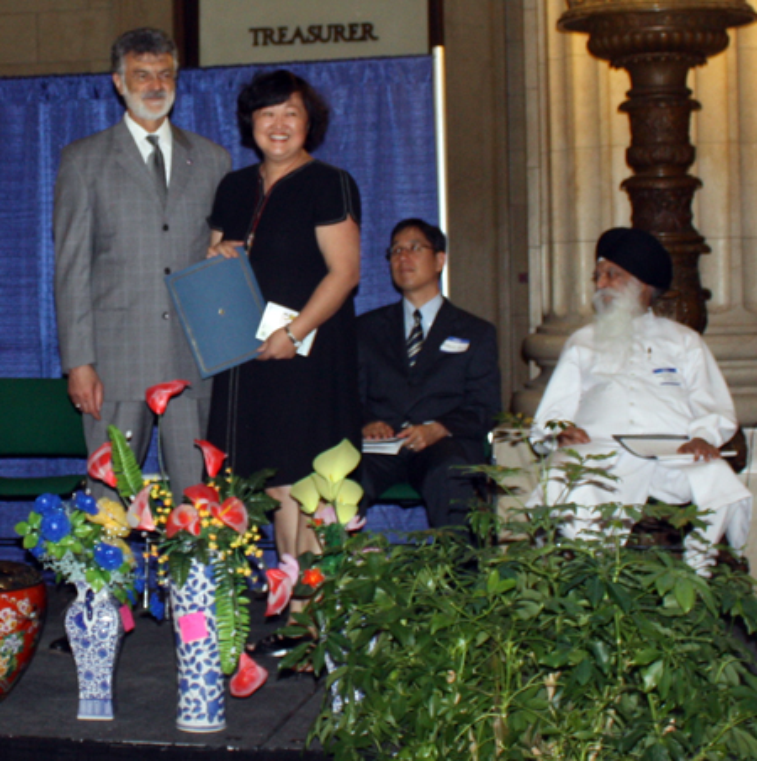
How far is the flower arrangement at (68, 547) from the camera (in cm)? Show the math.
Opposite edges: (15, 530), (129, 530)
Physical span ≈ 30.0 cm
Span in pixels = 129 - 15 = 114 px
Focal length ≈ 1140 px
Distance = focal length × physical span / span in pixels = 1140 × 30.0 / 114 = 300.0 cm
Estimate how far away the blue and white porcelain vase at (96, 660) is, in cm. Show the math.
Opposite edges: (86, 584), (81, 719)
Physical span ≈ 36.7 cm
Span in pixels = √((86 - 81)² + (719 - 584)²) = 135 px
Distance = focal length × physical span / span in pixels = 1140 × 36.7 / 135 = 309.9 cm
